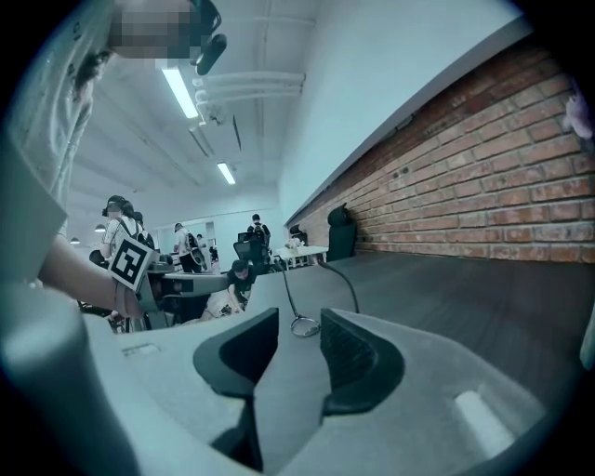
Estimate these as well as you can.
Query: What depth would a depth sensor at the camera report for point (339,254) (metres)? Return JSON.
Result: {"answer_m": 1.13}
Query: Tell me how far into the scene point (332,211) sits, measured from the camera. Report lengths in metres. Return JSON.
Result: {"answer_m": 1.28}
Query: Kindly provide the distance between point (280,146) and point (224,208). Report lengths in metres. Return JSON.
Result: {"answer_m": 2.78}
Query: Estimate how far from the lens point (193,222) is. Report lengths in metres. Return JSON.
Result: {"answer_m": 4.23}
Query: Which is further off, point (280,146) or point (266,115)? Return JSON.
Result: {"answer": "point (280,146)"}
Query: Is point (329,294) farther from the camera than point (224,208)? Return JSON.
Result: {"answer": false}
